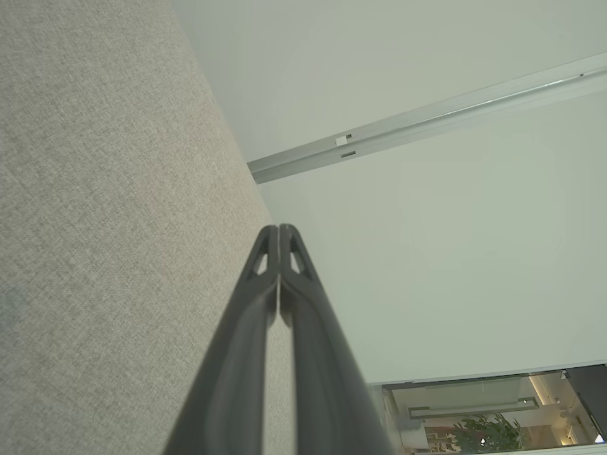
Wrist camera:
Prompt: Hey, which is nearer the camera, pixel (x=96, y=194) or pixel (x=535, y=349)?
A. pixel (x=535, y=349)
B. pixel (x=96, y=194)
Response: B. pixel (x=96, y=194)

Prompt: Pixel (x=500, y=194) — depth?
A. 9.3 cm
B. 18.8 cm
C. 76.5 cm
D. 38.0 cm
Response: C. 76.5 cm

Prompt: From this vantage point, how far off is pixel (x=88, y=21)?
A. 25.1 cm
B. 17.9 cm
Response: B. 17.9 cm

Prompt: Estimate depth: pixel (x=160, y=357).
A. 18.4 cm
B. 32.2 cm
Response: A. 18.4 cm

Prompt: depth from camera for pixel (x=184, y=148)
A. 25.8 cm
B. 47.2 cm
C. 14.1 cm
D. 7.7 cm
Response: A. 25.8 cm

